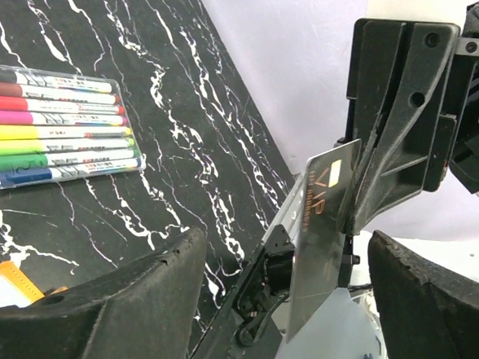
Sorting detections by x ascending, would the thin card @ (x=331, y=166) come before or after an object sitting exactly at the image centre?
after
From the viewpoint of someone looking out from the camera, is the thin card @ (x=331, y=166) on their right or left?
right
